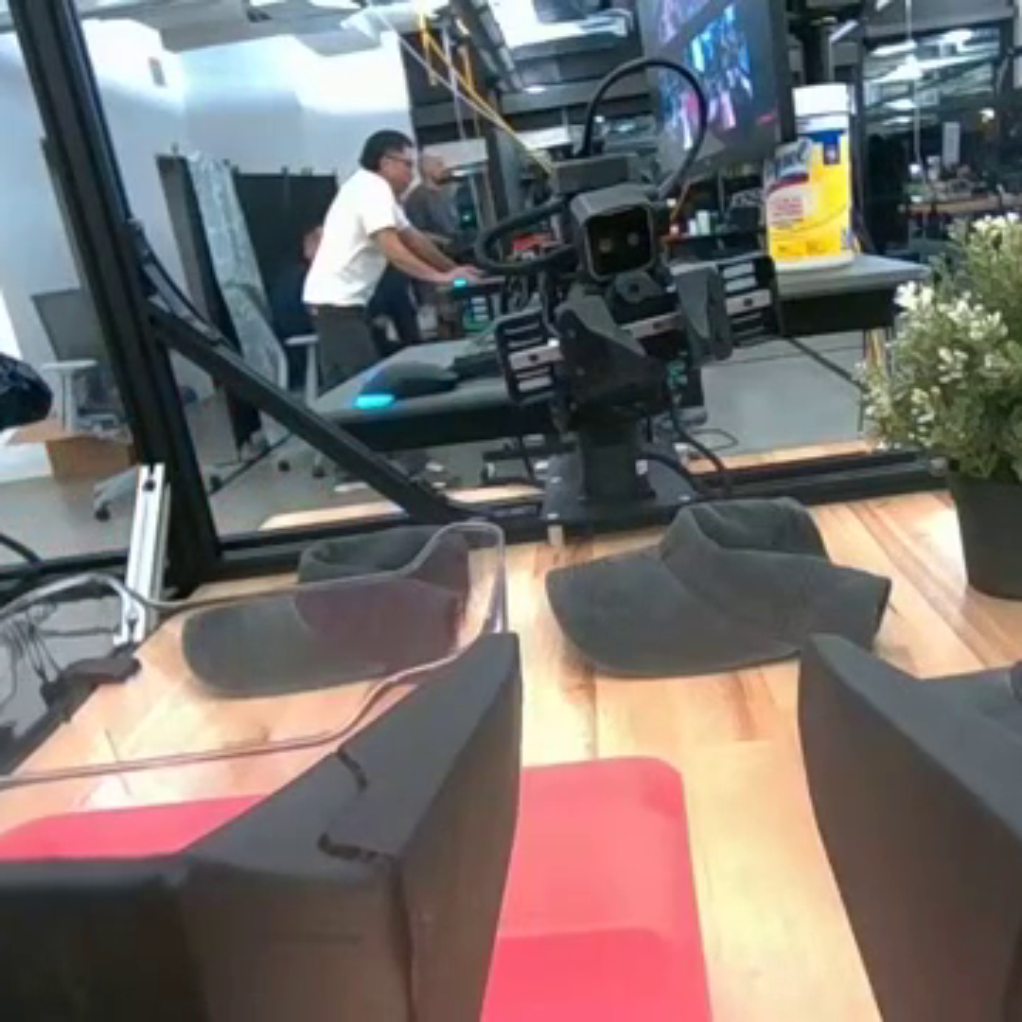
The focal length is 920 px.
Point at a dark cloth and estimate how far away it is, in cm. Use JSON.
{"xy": [708, 606], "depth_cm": 54.1}
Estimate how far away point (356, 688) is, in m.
0.565
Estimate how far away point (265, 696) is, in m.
0.568
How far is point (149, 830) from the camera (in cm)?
33.5
